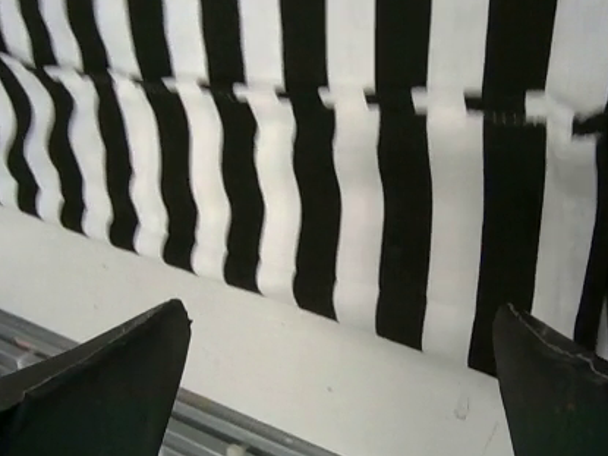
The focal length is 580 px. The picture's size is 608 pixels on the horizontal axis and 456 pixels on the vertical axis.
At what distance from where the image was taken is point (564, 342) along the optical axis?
0.107m

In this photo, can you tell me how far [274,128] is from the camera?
0.234 metres

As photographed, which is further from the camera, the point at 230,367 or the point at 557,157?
the point at 230,367

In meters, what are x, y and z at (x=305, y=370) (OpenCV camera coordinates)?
(0.001, 0.069, 0.278)

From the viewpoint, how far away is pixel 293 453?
312mm

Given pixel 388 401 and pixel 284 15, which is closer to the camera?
pixel 284 15

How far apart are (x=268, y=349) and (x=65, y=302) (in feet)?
0.558

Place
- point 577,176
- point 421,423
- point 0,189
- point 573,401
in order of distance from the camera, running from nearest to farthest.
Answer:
point 573,401 < point 577,176 < point 421,423 < point 0,189

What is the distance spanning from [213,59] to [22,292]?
10.38 inches

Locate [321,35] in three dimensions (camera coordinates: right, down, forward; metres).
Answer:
(0.007, -0.068, 0.207)

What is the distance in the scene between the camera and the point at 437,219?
20.4cm

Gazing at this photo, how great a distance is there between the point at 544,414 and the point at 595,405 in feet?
0.083

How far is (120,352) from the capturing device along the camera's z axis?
0.112 metres

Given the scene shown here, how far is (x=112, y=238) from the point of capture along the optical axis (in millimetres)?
328

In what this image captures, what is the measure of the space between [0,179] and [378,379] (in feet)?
0.875

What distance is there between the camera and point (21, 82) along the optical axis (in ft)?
1.052

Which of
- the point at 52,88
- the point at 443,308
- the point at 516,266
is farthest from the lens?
the point at 52,88

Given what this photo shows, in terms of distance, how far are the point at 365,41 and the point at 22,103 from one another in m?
0.215

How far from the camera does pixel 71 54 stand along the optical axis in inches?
11.42

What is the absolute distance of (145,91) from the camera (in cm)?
26.8

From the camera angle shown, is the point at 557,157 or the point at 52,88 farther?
the point at 52,88

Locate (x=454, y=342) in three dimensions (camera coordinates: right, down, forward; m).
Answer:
(0.060, 0.045, 0.222)

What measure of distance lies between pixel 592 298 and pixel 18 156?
1.038ft
